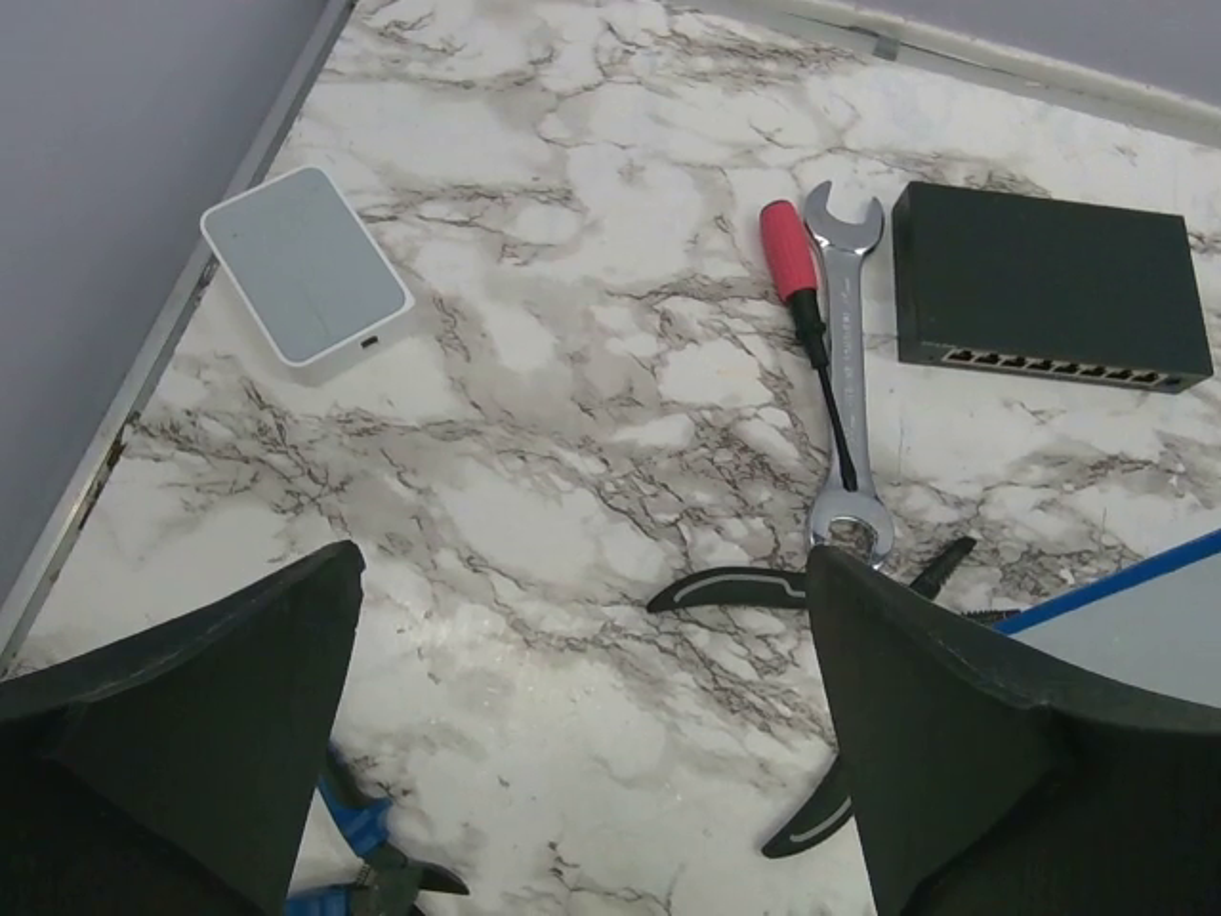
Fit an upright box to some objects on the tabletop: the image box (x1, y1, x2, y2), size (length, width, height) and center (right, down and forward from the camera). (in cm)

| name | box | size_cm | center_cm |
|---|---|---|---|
| white gray box | [200, 166, 414, 385] | [10.6, 6.9, 2.3] | [-15.0, -9.1, 37.8] |

